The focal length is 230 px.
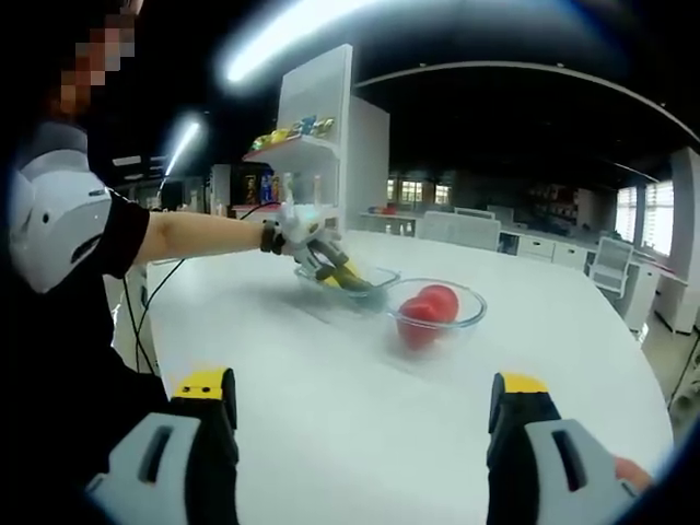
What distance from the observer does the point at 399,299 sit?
38.1cm

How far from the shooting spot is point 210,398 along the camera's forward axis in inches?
2.64

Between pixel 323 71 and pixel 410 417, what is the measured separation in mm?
1843

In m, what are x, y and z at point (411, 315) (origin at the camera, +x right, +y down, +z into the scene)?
(0.068, 0.071, 0.302)

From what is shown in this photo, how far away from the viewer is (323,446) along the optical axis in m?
0.159

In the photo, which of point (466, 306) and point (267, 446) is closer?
point (267, 446)

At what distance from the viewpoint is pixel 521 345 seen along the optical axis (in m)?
0.296

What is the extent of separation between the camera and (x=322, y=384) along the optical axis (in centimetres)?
24.3

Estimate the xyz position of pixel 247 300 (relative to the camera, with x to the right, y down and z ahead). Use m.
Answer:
(-0.245, 0.079, 0.448)

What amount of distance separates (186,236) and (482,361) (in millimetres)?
537

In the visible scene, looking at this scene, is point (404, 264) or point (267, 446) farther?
point (404, 264)

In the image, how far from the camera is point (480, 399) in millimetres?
206

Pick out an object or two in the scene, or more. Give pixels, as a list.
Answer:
- bowl (477, 308)
- container (383, 280)

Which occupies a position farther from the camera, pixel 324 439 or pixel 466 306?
pixel 466 306

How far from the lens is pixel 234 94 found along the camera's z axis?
2.617 m

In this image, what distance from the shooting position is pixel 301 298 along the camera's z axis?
476 mm

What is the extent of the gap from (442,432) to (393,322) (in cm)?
23.1

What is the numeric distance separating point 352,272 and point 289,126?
5.190ft
